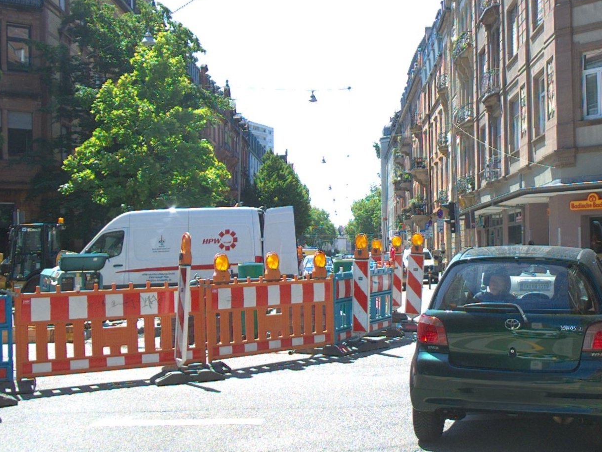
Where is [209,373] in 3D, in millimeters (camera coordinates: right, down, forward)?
(-1066, 1637, 9467)

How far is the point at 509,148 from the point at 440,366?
90.7 feet

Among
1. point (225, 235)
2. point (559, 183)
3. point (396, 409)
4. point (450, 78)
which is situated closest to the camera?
point (396, 409)

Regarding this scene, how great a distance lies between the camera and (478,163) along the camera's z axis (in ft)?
129

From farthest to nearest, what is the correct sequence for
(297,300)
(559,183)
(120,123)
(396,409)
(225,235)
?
(120,123) → (559,183) → (225,235) → (297,300) → (396,409)

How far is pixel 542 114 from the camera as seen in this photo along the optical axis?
91.0 feet

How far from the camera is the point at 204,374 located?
9715mm

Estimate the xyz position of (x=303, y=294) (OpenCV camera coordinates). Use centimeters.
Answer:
(4, 92, 1129)

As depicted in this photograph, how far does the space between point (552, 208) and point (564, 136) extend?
2258mm

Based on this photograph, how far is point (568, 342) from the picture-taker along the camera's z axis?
17.6 feet

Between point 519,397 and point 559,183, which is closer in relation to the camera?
point 519,397

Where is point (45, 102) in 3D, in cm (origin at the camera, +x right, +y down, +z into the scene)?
(-1141, -530, 3728)

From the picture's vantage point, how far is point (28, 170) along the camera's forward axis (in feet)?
117

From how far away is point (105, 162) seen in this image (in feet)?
94.2

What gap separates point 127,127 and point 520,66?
15.9 m

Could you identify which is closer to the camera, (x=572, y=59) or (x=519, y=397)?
(x=519, y=397)

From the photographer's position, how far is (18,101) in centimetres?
3562

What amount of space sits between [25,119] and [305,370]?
29.4 metres

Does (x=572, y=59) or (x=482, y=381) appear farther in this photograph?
(x=572, y=59)

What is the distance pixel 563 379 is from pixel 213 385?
4510mm

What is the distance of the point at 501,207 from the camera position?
33007 millimetres

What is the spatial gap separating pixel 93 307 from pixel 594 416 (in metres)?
6.21

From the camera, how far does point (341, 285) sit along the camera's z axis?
468 inches
